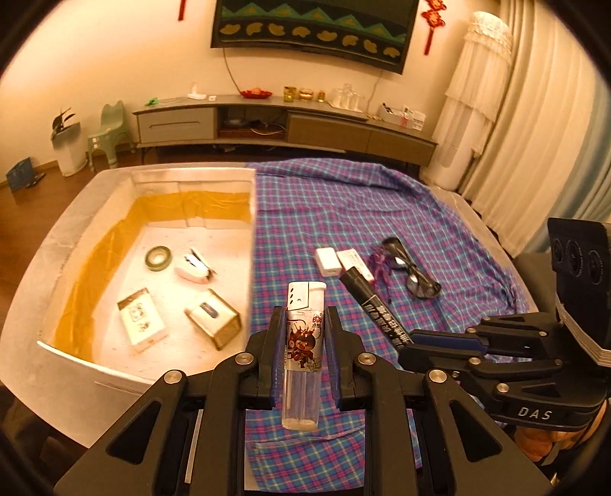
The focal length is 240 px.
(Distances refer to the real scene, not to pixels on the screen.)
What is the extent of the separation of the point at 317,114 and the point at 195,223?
137.4cm

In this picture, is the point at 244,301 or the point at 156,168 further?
the point at 156,168

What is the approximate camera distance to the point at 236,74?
137.2 cm

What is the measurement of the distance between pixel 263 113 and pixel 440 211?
5.149ft

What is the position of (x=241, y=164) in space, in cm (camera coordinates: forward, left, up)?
(62.4, 17.5, 25.3)

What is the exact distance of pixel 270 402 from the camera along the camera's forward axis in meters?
0.063

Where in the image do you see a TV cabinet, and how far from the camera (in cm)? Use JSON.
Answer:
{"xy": [286, 122], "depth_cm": 141.6}

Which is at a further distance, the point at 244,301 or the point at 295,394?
the point at 244,301

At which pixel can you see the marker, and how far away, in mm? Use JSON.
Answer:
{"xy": [372, 305], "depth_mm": 142}

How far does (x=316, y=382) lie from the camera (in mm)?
104

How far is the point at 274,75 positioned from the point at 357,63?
0.661 metres

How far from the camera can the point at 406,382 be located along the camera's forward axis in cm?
6.7

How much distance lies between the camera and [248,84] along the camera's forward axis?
1452 mm

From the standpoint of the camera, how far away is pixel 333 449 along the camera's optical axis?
199 mm

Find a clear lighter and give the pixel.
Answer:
(303, 343)

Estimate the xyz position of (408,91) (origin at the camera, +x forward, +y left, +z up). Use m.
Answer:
(1.530, -0.907, 1.395)

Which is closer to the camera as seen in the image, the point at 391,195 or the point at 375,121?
the point at 391,195

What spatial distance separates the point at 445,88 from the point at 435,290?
7.211ft

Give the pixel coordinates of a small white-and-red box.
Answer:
(354, 263)

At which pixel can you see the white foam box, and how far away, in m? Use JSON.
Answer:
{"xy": [172, 248], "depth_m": 0.374}

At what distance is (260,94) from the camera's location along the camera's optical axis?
1.424 metres

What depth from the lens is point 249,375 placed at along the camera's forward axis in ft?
0.235

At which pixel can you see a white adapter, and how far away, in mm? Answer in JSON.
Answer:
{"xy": [328, 261], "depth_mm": 383}
